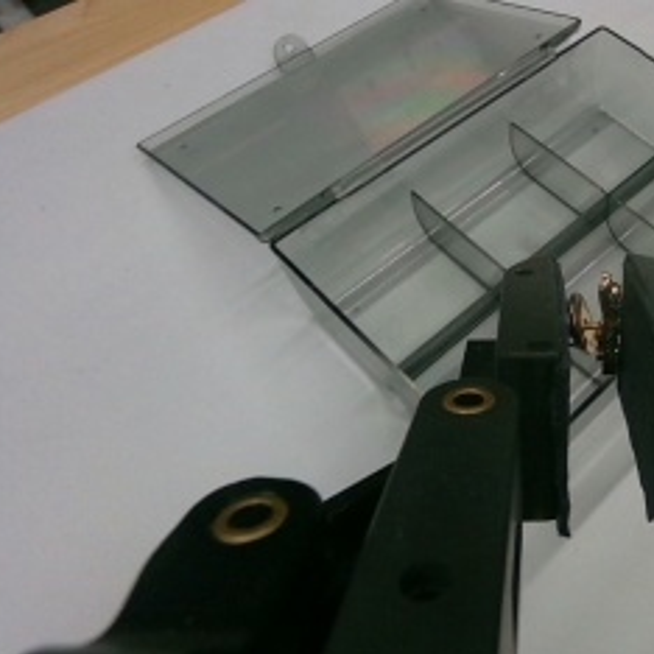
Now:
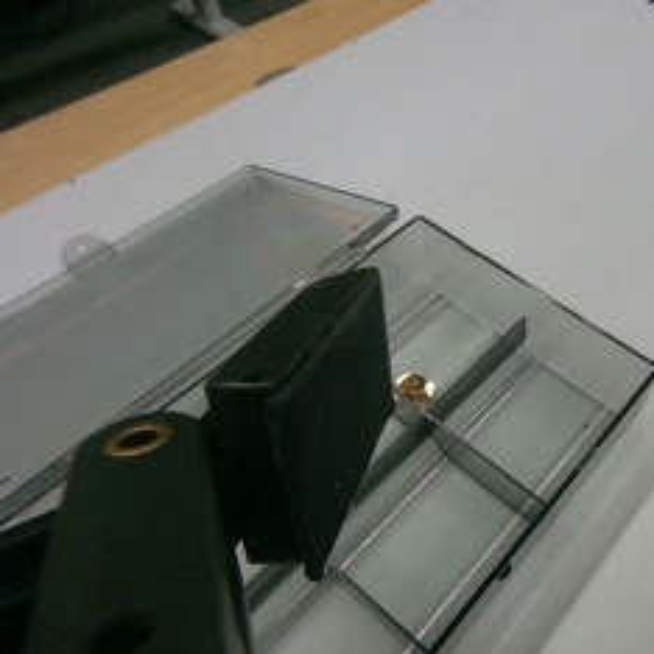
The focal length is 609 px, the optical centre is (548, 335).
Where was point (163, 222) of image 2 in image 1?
[352, 31]
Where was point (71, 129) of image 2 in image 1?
out of view
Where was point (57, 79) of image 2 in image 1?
out of view
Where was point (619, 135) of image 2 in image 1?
out of view
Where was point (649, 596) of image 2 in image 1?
out of view
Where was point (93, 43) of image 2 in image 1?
out of view
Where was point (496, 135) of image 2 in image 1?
out of view
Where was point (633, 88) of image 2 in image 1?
out of view
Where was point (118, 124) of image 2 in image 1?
out of view
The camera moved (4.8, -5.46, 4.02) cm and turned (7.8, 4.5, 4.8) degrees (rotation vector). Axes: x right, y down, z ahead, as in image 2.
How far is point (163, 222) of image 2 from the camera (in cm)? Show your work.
Match in image 1: (352, 31)
Lens distortion: small
Corrected for the turn = (352, 31) rotated by (-7.8, -4.5, -4.8) degrees = (289, 140)
Shift in x = 289 - 163 = 126 px
Pixels from centre = 289 - 548 = -259 px
Depth = (focal length × move right - pixels from centre × move ahead) / shift = (609 × 4.8 - (-259) × 4.02) / 126 = (2923.2 - (-1041.18)) / 126 = 3964.38 / 126 = 31.5 cm
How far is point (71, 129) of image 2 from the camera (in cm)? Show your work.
Match in image 1: out of view, so can't triangulate
Depth ≈ 36.7 cm
